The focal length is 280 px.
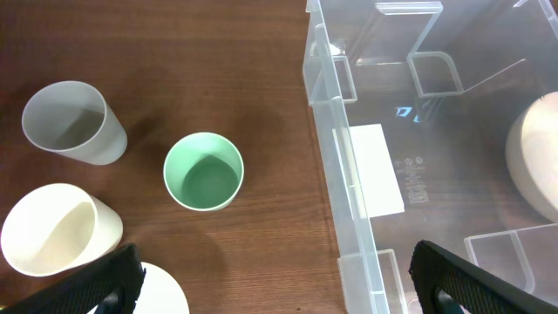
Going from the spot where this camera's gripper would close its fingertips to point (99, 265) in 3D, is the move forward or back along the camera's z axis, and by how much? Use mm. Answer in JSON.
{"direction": "back", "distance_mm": 20}

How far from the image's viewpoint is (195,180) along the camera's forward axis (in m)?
0.347

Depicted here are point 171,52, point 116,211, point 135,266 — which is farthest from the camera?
point 171,52

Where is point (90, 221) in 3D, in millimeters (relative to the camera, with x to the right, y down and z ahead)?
(-217, 73, 321)

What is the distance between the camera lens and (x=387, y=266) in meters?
0.345

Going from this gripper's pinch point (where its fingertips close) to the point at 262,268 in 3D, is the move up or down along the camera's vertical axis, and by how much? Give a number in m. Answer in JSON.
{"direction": "down", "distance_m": 0.095}

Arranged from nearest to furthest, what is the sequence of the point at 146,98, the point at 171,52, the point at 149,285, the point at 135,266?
1. the point at 135,266
2. the point at 149,285
3. the point at 146,98
4. the point at 171,52

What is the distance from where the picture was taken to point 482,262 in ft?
1.170

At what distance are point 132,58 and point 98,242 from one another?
265 mm

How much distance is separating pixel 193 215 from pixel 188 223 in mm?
11

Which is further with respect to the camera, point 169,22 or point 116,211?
point 169,22

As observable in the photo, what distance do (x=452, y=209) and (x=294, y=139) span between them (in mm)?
230

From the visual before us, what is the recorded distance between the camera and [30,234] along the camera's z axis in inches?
10.27

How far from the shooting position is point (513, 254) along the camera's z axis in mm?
364

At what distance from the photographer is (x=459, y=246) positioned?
36.1 centimetres

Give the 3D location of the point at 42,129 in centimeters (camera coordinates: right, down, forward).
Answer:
(-24.7, -3.0, 29.2)

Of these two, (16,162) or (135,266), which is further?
(16,162)

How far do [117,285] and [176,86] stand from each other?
0.354 meters

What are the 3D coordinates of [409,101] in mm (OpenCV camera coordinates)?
(194, -84, 421)

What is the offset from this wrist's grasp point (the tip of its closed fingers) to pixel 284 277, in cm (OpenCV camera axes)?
(0.7, 10.6, 23.5)

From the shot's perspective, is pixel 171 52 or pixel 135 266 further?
pixel 171 52

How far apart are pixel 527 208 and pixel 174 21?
22.68 inches

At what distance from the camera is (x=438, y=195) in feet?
1.243

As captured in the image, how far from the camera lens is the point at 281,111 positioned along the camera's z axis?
39.7cm

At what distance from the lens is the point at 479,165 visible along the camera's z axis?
1.311 ft

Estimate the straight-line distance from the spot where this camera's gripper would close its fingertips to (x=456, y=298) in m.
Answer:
0.052

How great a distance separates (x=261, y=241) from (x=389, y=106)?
263mm
